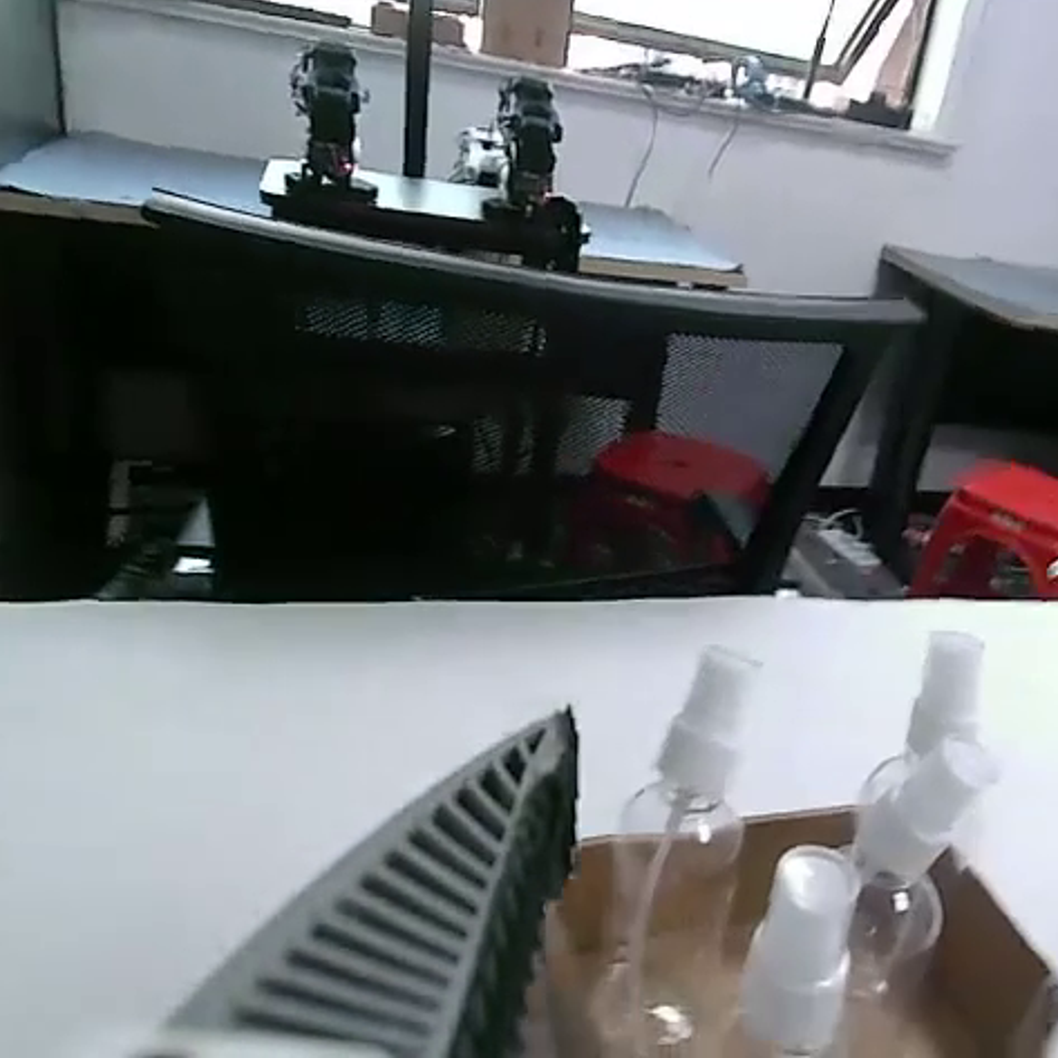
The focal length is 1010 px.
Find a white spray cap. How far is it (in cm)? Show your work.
Pixel: (795, 974)
Endpoints: (752, 941), (847, 956)
Size in the image = sqrt((847 - 752)^2 + (956 - 941)^2) = 96 px
Real size: about 2.2 cm
Depth = focal length * real size / size in the image = 1010 * 2.2 / 96 = 23.1 cm
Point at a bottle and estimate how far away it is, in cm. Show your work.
Pixel: (681, 835)
Endpoints: (615, 845), (737, 857)
Size in the image = sqrt((737 - 615)^2 + (857 - 845)^2) = 123 px
Real size: about 3.9 cm
Depth = focal length * real size / size in the image = 1010 * 3.9 / 123 = 32.0 cm
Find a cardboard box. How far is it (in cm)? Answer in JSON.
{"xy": [983, 980], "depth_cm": 35.8}
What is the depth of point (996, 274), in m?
2.116
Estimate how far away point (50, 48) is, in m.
1.694
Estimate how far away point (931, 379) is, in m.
2.104
